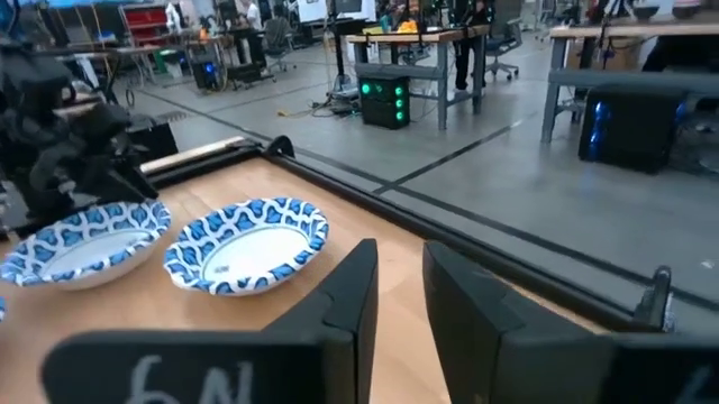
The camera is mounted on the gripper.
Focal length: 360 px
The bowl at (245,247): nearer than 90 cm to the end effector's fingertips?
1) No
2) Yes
2)
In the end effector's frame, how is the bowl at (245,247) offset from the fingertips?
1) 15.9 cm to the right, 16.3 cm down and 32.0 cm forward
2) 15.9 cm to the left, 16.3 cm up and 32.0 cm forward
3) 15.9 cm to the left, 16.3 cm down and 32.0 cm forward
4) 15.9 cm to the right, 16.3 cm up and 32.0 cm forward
3)
